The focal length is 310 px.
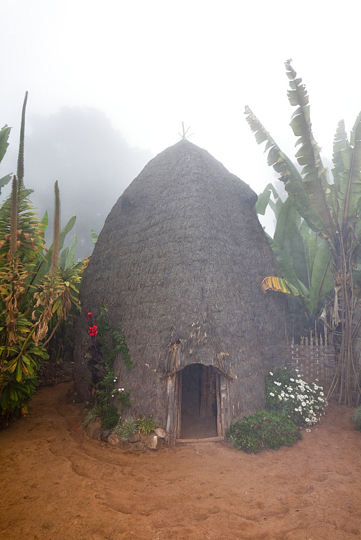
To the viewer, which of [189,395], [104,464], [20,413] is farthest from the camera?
[189,395]

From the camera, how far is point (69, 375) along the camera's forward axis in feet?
33.2

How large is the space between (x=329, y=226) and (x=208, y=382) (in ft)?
16.1

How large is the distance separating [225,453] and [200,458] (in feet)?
1.54

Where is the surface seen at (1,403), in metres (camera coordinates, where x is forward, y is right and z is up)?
(5.74, -3.28, -2.46)

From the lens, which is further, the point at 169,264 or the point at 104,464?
the point at 169,264

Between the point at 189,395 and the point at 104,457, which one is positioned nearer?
the point at 104,457

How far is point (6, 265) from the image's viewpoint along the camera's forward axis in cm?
562

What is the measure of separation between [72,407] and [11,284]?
3880 millimetres

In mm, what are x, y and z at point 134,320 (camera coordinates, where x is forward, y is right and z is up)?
(6785, -1003, -1097)

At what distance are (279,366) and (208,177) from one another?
17.0 feet

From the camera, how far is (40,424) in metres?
6.57

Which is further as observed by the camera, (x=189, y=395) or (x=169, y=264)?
(x=189, y=395)

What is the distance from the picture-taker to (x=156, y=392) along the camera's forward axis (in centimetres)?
591

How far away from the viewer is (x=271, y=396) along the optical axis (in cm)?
679

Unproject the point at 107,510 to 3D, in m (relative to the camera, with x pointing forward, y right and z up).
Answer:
(3.97, -0.92, -3.05)

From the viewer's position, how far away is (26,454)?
5242mm

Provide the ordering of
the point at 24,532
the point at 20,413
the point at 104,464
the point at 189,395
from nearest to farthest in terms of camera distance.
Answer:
the point at 24,532
the point at 104,464
the point at 20,413
the point at 189,395

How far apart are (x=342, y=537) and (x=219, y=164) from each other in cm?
883

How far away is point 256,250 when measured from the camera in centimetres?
843

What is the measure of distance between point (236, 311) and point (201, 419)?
8.90 ft

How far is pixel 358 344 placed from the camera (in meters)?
7.93

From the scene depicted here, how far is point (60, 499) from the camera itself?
4137 millimetres
